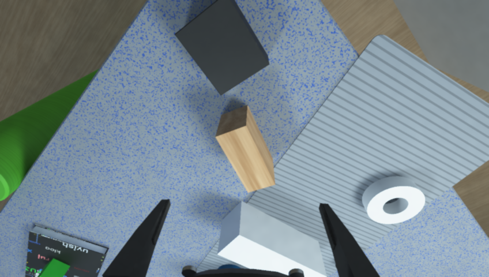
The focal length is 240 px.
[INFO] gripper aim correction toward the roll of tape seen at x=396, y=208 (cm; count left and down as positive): -21, +16
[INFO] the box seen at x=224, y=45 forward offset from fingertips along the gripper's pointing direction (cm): 13
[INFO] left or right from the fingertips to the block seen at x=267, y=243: right
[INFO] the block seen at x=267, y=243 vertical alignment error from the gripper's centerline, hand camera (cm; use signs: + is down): +19
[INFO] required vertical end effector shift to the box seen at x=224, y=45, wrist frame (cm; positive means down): -6
